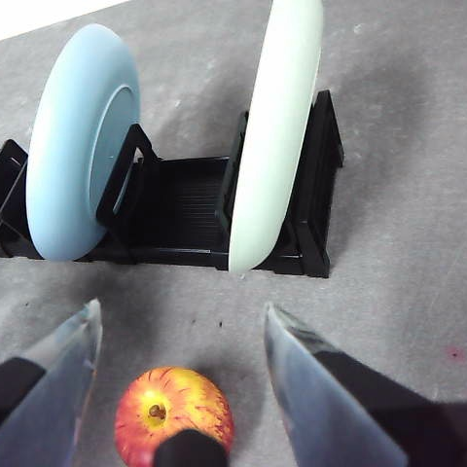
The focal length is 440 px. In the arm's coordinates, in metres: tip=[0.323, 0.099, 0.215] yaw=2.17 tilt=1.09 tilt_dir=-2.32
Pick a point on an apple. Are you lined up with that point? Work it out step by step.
Apple: pixel (167, 401)
Where the gripper would land, going straight down: (299, 459)
Gap right in the picture: about -0.066 m
Gap up in the picture: about 0.024 m
Picture right, in the arm's axes = (cos(yaw), sin(yaw)) = (cos(2.17), sin(2.17)) = (-0.564, 0.826)
Picture up, in the arm's axes = (-sin(yaw), cos(yaw)) = (-0.826, -0.564)
Move = gap right * picture right + gap up * picture up = -0.066 * (-0.564, 0.826) + 0.024 * (-0.826, -0.564) = (0.017, -0.068) m
New position = tip + move = (0.323, 0.099) + (0.017, -0.068) = (0.340, 0.031) m
Length of the move = sqrt(0.017^2 + (-0.068)^2) = 0.070 m
Lined up (within 0.02 m)? 0.070 >= 0.02, so no
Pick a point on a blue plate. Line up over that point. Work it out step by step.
Blue plate: pixel (89, 106)
Where the gripper would land, going straight down: (299, 459)
Gap right in the picture: about -0.082 m
Gap up in the picture: about 0.189 m
Picture right, in the arm's axes = (cos(yaw), sin(yaw)) = (cos(2.17), sin(2.17)) = (-0.564, 0.826)
Picture up, in the arm's axes = (-sin(yaw), cos(yaw)) = (-0.826, -0.564)
Move = gap right * picture right + gap up * picture up = -0.082 * (-0.564, 0.826) + 0.189 * (-0.826, -0.564) = (-0.110, -0.174) m
New position = tip + move = (0.323, 0.099) + (-0.110, -0.174) = (0.213, -0.075) m
Length of the move = sqrt((-0.110)^2 + (-0.174)^2) = 0.206 m
Lined up before the move (within 0.02 m)? 0.206 >= 0.02, so no
